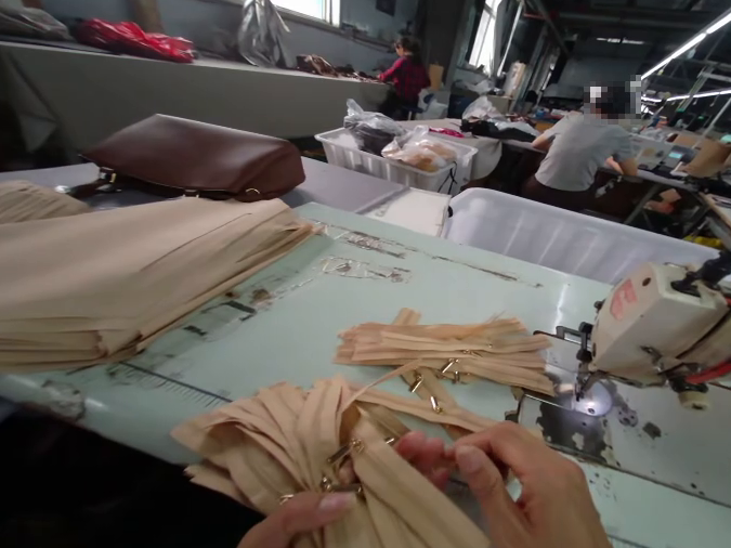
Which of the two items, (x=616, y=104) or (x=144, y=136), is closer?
(x=144, y=136)

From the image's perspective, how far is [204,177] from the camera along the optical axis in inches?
28.23

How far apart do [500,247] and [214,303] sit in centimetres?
101.2

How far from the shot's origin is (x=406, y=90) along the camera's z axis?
12.087ft

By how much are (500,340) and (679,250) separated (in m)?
1.117

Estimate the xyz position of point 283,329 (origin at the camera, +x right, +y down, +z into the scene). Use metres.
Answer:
(-0.086, 0.082, 0.424)

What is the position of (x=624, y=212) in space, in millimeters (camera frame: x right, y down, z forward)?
(1815, -579, 1971)

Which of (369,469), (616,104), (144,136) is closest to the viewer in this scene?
(369,469)

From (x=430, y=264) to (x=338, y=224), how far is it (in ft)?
0.696

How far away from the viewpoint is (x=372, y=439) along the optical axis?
0.235 metres

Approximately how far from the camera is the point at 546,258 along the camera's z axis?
114.5cm

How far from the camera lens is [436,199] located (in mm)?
896

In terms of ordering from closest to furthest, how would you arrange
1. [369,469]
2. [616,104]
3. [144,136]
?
[369,469] < [144,136] < [616,104]

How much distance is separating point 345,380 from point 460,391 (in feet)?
0.384

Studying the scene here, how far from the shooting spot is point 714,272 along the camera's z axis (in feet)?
0.635

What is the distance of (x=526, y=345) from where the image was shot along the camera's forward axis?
1.317 feet

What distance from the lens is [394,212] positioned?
817 millimetres

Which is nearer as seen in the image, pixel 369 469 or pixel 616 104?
pixel 369 469

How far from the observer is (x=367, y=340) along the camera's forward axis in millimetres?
377

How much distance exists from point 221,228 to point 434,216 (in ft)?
1.540

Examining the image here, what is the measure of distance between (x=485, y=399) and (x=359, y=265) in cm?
31.0

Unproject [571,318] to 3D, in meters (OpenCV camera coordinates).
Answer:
(0.313, 0.093, 0.455)
